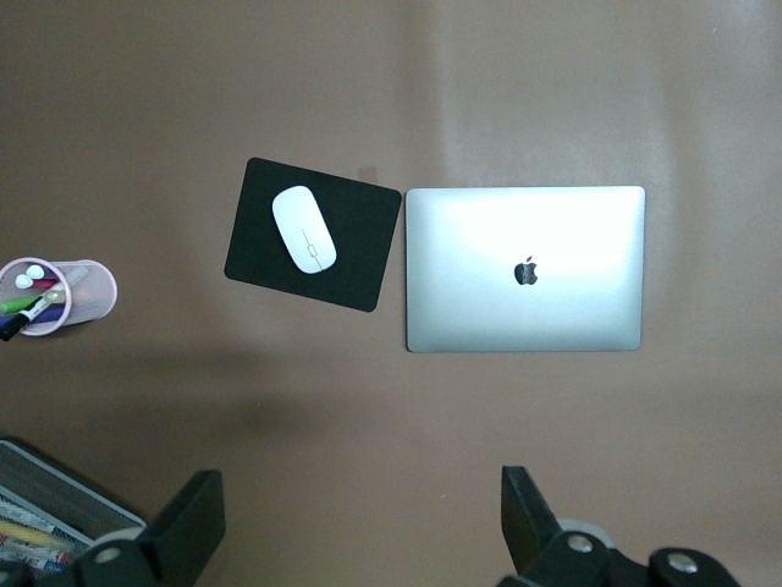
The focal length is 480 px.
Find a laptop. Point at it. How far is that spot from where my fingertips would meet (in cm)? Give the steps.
Where the fingertips would meet: at (365, 477), depth ≈ 16.4 cm
Laptop: at (517, 269), depth ≈ 60.8 cm
Ahead = object depth − fingertip depth = 60.8 − 16.4 = 44.4 cm
Right of the fingertips ≈ 16.8 cm
Down from the fingertips ≈ -9.9 cm
Distance = √(ahead² + right² + down²) = √(44.4² + 16.8² + (-9.9)²) = 48.5 cm
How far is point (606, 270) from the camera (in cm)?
60.4
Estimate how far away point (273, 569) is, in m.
0.659
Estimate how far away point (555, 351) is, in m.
0.617
